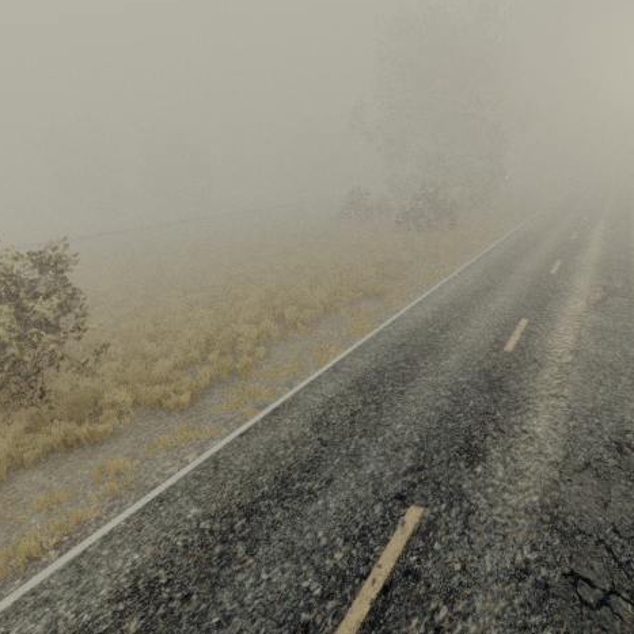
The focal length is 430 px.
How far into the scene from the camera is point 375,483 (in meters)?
6.11

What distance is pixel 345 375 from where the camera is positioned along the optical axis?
9.52 metres

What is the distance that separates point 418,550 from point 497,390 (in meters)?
3.90

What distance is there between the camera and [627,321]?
33.8 ft

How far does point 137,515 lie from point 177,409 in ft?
10.4

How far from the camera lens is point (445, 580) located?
15.1ft

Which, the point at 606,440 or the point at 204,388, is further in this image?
the point at 204,388

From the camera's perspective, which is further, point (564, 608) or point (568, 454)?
point (568, 454)

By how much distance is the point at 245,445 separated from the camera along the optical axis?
7578mm

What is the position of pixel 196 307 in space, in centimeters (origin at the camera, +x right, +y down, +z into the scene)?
(-428, -42, 1627)

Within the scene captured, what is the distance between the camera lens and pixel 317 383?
30.8ft

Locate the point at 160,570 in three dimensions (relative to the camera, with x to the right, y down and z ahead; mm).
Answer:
(-1734, 2857, 5398)

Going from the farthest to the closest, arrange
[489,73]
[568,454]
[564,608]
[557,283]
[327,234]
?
[489,73] > [327,234] > [557,283] > [568,454] > [564,608]

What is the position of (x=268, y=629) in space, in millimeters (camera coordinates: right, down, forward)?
(-436, 2965, 4473)

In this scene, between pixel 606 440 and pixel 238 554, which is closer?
pixel 238 554

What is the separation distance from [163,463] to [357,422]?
3.30 m

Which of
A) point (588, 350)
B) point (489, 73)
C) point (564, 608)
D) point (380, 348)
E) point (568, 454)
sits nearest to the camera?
point (564, 608)

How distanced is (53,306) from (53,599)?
6822 mm

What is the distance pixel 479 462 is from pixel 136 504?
4909 millimetres
